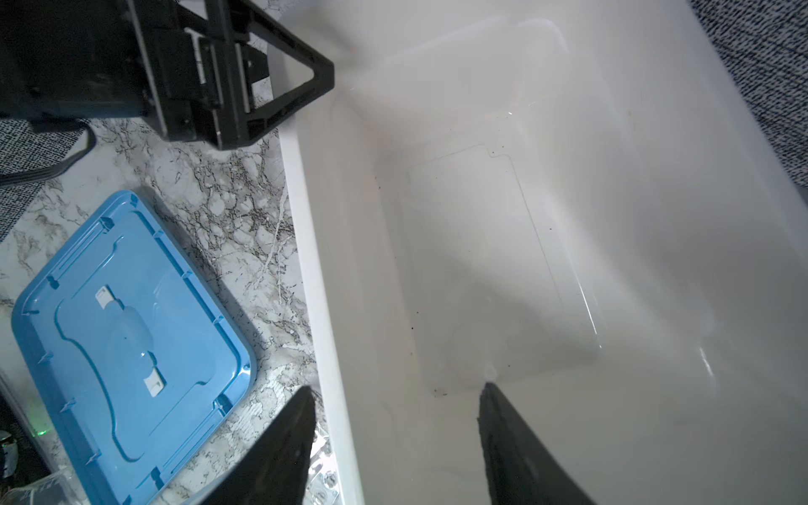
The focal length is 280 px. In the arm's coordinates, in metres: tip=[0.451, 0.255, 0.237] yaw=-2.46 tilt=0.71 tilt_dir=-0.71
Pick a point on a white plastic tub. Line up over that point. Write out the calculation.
White plastic tub: pixel (551, 214)
Spot straight below the gripper: (420, 341)
Gap right in the image ≈ 0.142 m
Gap up in the image ≈ 0.121 m
Image right, in the arm's axes = (cos(yaw), sin(yaw)) = (cos(-2.46), sin(-2.46)) = (-0.777, -0.630)
Image up, in the arm's axes = (-sin(yaw), cos(yaw)) = (0.630, -0.777)
Move = gap right * image right + gap up * image up = 0.142 * (-0.777, -0.630) + 0.121 * (0.630, -0.777) = (-0.034, -0.183) m
Goal = tip + move = (0.451, 0.255) + (-0.034, -0.183) = (0.417, 0.072) m
Length of the move = sqrt((-0.034)^2 + (-0.183)^2) = 0.186 m
Lined up before moving (within 0.02 m)? 0.186 >= 0.02, so no
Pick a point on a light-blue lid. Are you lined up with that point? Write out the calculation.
Light-blue lid: pixel (139, 354)
Spot straight below the gripper: (420, 341)
Gap right in the image ≈ -0.355 m
Gap up in the image ≈ -0.021 m
Image right, in the arm's axes = (cos(yaw), sin(yaw)) = (cos(-2.46), sin(-2.46)) = (-0.777, -0.630)
Image up, in the arm's axes = (-sin(yaw), cos(yaw)) = (0.630, -0.777)
Move = gap right * image right + gap up * image up = -0.355 * (-0.777, -0.630) + (-0.021) * (0.630, -0.777) = (0.263, 0.240) m
Goal = tip + move = (0.451, 0.255) + (0.263, 0.240) = (0.714, 0.495) m
Length of the move = sqrt(0.263^2 + 0.240^2) = 0.356 m
Lined up (within 0.02 m)? 0.356 >= 0.02, so no
